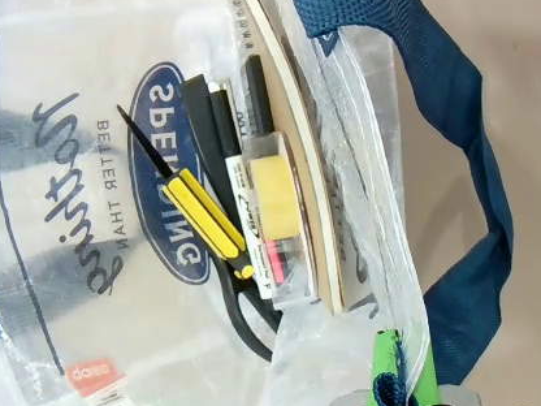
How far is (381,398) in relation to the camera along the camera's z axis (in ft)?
0.338

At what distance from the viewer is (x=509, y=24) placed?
0.252 meters

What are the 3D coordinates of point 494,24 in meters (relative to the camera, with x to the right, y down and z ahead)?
(0.135, -0.115, 0.258)

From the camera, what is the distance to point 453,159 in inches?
11.12

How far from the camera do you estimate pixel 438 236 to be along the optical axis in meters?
0.292

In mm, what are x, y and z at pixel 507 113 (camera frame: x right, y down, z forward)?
(141, -57, 260)

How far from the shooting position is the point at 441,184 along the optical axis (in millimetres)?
289

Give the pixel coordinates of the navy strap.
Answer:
(462, 141)

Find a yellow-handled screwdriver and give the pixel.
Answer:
[202,210]

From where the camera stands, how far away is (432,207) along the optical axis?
293 millimetres

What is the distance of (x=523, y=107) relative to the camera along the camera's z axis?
0.833 ft

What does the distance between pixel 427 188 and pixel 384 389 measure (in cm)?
20.9

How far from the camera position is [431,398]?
4.15 inches
